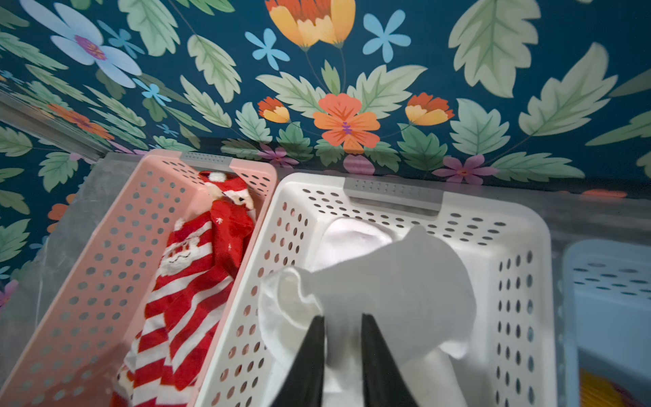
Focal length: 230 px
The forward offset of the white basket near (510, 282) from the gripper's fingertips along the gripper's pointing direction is 72 millimeters.
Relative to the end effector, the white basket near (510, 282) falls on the right.
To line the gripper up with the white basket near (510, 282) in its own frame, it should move 137 millimeters to the right and 49 millimeters down.
